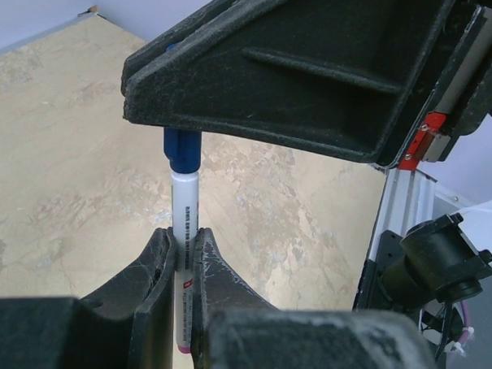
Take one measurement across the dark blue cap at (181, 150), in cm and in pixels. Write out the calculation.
True span ≈ 1.2 cm
Endpoints: (165, 150), (200, 152)
Span in the image = √((200 − 165)² + (152 − 150)²) = 35 px
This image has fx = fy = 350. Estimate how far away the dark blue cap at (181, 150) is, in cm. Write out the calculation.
Distance from the camera = focal length × true span ÷ span in the image = 350 × 1.2 ÷ 35 = 12.0 cm
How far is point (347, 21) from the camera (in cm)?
10.1
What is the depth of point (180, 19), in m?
0.72
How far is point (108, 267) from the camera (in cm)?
42.2
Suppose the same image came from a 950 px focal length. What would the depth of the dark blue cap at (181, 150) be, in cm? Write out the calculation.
Distance from the camera = focal length × true span ÷ span in the image = 950 × 1.2 ÷ 35 = 32.6 cm
